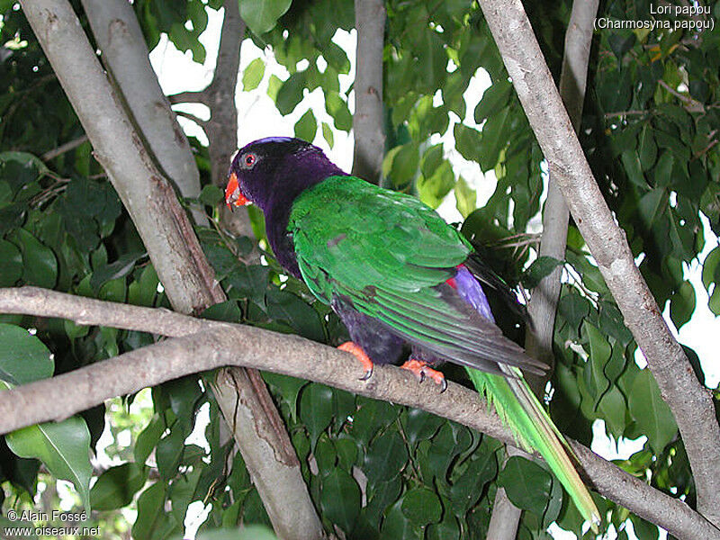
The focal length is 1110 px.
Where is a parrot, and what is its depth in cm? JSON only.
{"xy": [398, 283], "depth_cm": 56.9}
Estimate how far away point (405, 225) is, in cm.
58.7
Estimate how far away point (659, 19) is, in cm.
79.8
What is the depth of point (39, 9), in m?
0.581
